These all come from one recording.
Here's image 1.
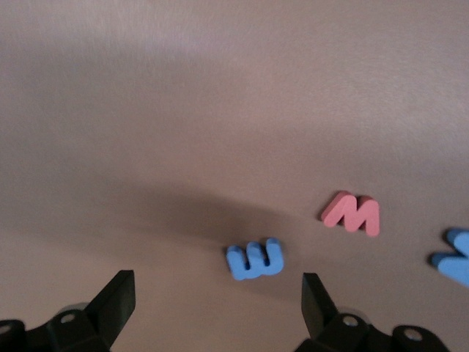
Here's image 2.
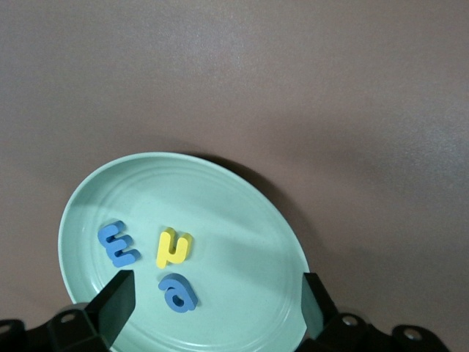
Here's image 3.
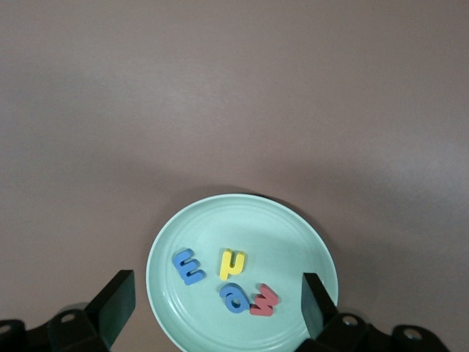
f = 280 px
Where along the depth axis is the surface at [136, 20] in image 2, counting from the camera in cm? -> 19.0
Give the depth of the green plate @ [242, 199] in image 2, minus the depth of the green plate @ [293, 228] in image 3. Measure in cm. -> -9.3
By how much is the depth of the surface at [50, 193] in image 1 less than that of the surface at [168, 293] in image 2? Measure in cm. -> 3.2
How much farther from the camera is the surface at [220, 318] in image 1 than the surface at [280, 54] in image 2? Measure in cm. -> 4.4
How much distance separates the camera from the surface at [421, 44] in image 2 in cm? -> 16.0
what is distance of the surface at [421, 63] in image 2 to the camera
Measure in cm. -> 16.3
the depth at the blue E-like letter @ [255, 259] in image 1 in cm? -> 19.4
